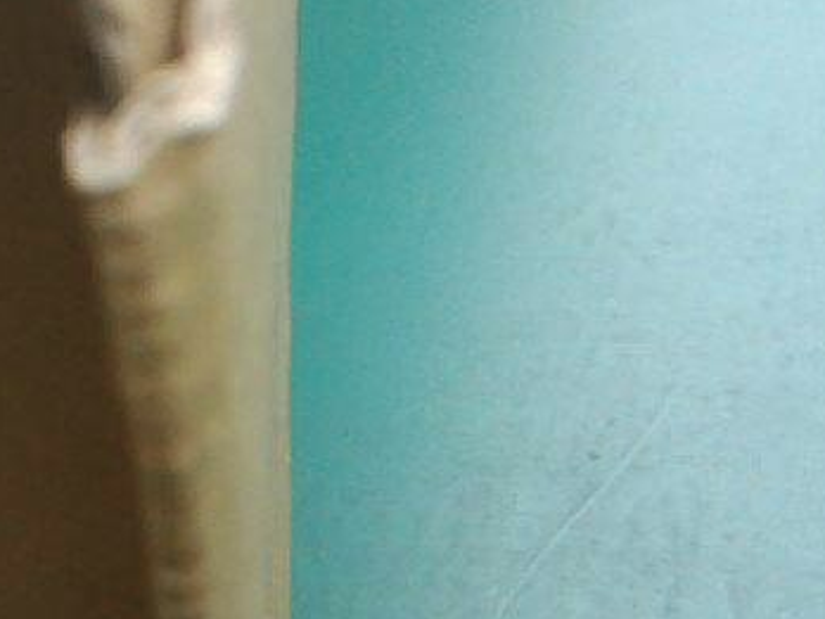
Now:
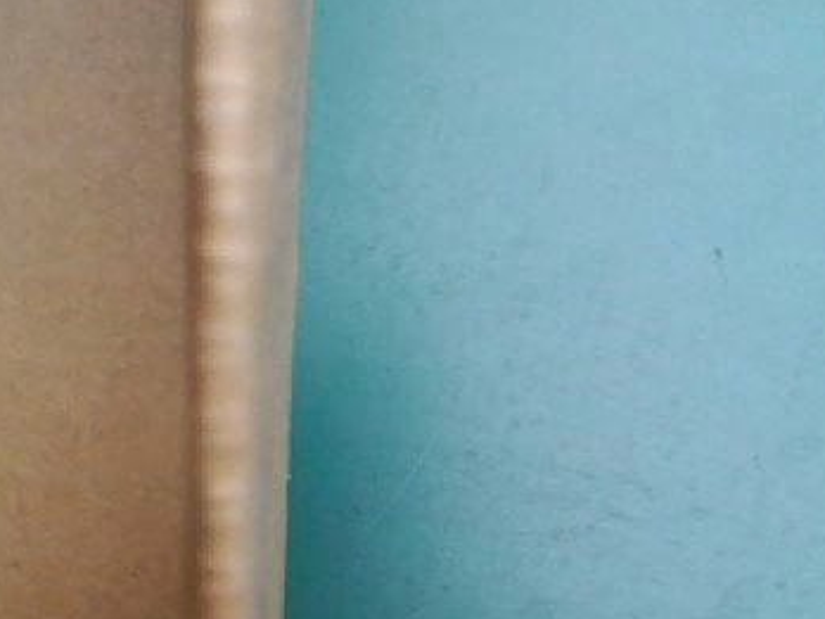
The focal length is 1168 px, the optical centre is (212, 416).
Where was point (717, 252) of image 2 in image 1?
out of view
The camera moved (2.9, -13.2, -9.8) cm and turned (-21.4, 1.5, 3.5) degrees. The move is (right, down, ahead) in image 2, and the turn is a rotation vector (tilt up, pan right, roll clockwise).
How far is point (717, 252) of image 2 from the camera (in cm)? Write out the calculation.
Same point in image 1: out of view, so can't triangulate
Depth ~ 31.5 cm
